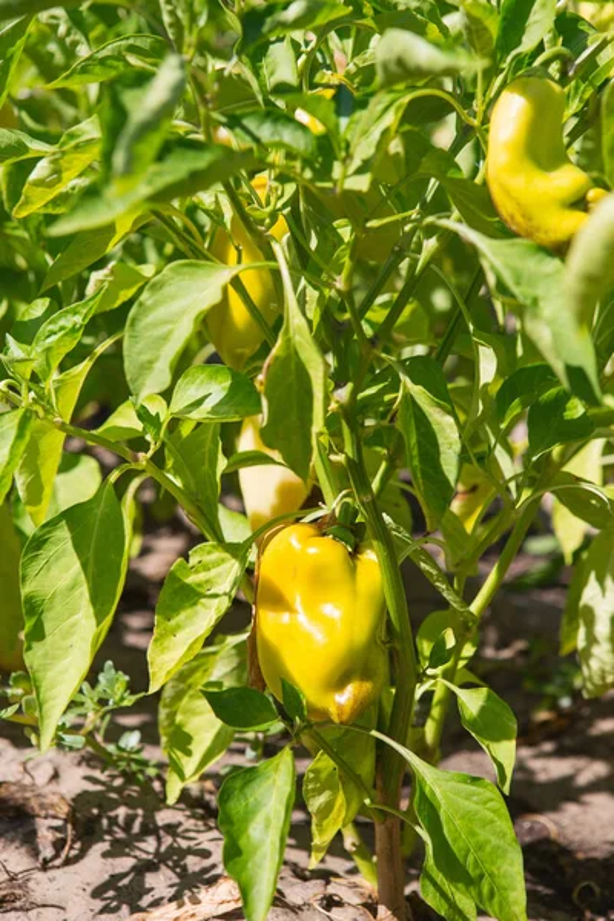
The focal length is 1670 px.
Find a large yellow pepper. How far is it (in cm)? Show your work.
Position in the image: (321, 622)
Edges: (300, 524), (344, 722)
Span in the image = √((344 − 300)² + (722 − 524)²) = 203 px
Physical span ≈ 9.8 cm
Depth = focal length × physical span / span in the image = 1670 × 9.8 / 203 = 80.6 cm
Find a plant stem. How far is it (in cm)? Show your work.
Position in the image: (402, 680)
Edges: (347, 422), (402, 915)
Span in the image = √((402 − 347)² + (915 − 422)²) = 496 px
Physical span ≈ 25.3 cm
Depth = focal length × physical span / span in the image = 1670 × 25.3 / 496 = 85.2 cm
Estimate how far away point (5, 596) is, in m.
1.03
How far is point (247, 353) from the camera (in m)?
0.89
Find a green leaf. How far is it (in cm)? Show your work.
Position in the image: (71, 599)
Edges: (40, 746), (108, 482)
Span in the image = √((108 − 40)² + (746 − 482)²) = 273 px
Physical span ≈ 13.2 cm
Depth = focal length × physical span / span in the image = 1670 × 13.2 / 273 = 80.7 cm
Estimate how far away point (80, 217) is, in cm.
63.8
